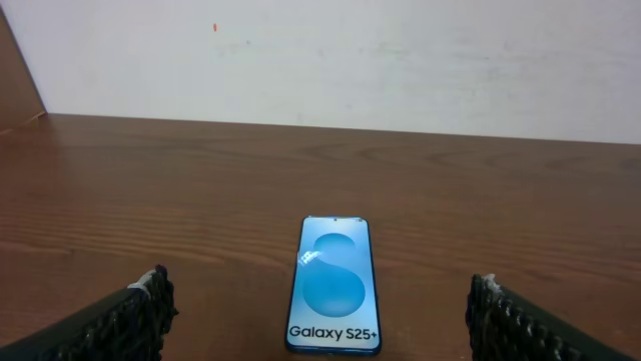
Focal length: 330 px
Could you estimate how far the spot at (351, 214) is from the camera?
around 394 millimeters

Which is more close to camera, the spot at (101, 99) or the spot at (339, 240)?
the spot at (339, 240)

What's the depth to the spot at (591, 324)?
around 277 millimeters

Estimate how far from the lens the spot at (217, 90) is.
around 586 millimeters

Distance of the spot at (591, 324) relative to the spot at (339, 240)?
around 232 millimeters

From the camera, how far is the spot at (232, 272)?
around 311 millimeters

